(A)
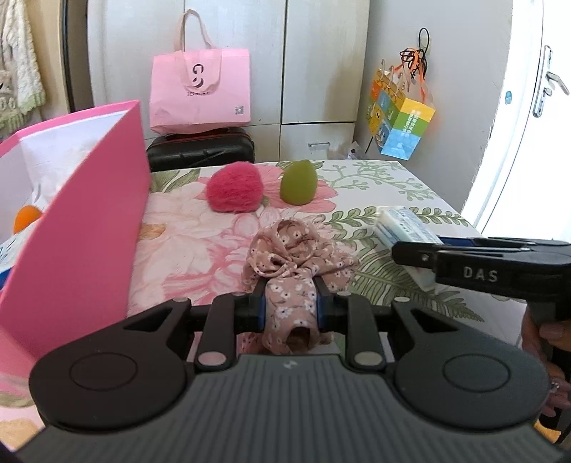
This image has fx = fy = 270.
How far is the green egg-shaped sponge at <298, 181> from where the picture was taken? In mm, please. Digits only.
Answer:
283
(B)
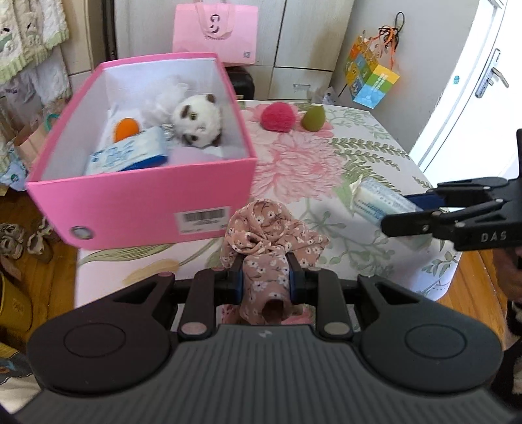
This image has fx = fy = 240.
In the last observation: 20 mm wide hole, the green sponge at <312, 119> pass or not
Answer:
No
